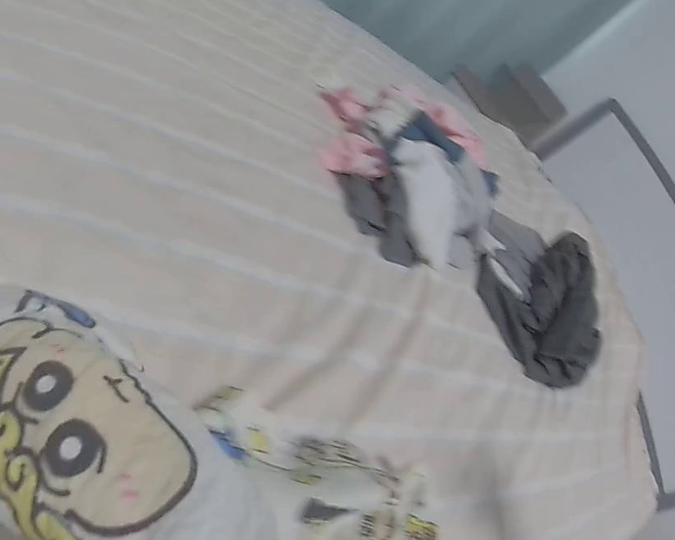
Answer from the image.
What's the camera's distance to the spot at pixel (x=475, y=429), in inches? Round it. Roughly 21 inches.
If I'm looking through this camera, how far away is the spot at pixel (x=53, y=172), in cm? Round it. The spot at pixel (x=53, y=172) sits about 30 centimeters away.
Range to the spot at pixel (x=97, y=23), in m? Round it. 0.46 meters or so.
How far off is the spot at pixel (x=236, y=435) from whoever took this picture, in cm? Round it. Close to 29 centimeters.
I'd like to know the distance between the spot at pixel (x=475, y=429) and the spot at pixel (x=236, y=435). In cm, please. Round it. It comes to 36 centimeters.
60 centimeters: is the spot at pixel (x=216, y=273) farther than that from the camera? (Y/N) N
